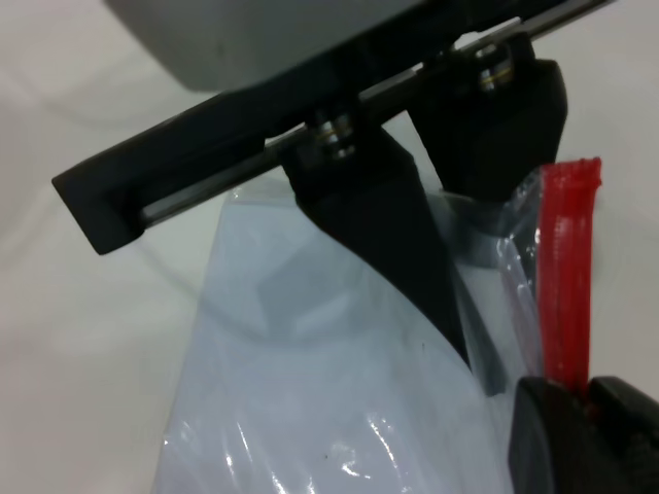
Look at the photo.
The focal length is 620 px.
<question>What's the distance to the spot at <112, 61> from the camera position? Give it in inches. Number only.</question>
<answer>15</answer>
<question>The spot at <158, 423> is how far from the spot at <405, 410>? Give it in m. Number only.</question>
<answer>0.12</answer>
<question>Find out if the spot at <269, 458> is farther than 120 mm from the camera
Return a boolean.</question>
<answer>True</answer>
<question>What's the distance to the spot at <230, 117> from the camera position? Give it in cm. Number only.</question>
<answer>12</answer>
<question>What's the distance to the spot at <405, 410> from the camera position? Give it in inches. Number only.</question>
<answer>10</answer>
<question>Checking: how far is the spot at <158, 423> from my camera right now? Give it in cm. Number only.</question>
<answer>30</answer>
